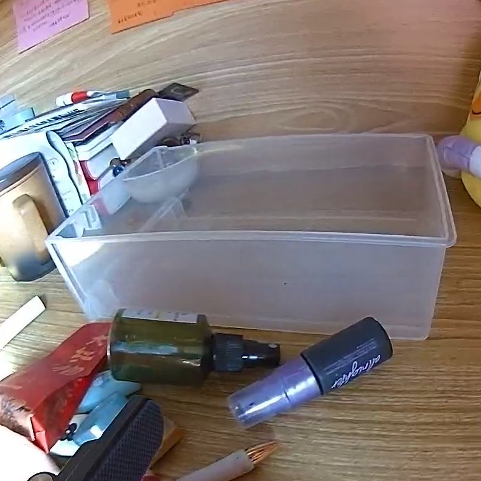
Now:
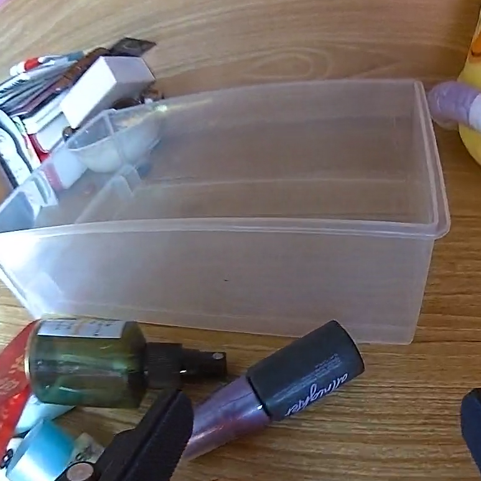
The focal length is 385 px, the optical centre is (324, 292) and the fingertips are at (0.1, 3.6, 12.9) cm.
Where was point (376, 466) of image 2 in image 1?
[404, 428]
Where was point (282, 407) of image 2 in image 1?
[330, 379]
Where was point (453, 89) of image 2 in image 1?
[457, 142]
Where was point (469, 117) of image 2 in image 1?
[470, 165]
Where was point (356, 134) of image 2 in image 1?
[376, 180]
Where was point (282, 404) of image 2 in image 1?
[331, 376]
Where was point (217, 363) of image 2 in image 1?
[273, 350]
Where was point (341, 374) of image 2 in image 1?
[376, 355]
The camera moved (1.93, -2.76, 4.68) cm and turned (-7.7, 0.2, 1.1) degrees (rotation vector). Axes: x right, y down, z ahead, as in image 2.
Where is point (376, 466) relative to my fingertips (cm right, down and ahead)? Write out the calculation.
Same point in image 1: (404, 428)
Lens distortion: noticeable, but triangulation still works here
Without the rotation = (404, 428) rotated by (7.7, -0.2, -1.1) degrees = (402, 371)
Disparity in y = 371 - 466 = -95 px
Pixels from centre = 371 - 292 = 79 px
Depth = (focal length * move down - pixels from centre * move ahead) / disparity = (385 * (-2.76) - 79 * 4.68) / (-95) = (-1062.6 - 369.72) / (-95) = -1432.32 / (-95) = 15.1 cm
Right of the camera ≈ 2.2 cm
Down from the camera ≈ 7.4 cm
From the fingertips = (right, down, depth) - fingertips = (2.2, 7.4, 15.1) - (0.1, 3.6, 12.9) = (2.1, 3.8, 2.2) cm
Between the fingers? no
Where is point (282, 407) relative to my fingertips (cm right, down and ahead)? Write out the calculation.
Same point in image 1: (330, 379)
Lens distortion: small
Without the rotation = (330, 379) rotated by (7.7, -0.2, -1.1) degrees = (330, 326)
Disparity in y = 326 - 407 = -81 px
Pixels from centre = 326 - 292 = 34 px
Depth = (focal length * move down - pixels from centre * move ahead) / disparity = (385 * (-2.76) - 34 * 4.68) / (-81) = (-1062.6 - 159.12) / (-81) = -1221.72 / (-81) = 15.1 cm
Right of the camera ≈ -1.7 cm
Down from the camera ≈ 4.7 cm
From the fingertips = (right, down, depth) - fingertips = (-1.7, 4.7, 15.1) - (0.1, 3.6, 12.9) = (-1.8, 1.1, 2.2) cm
Between the fingers? no
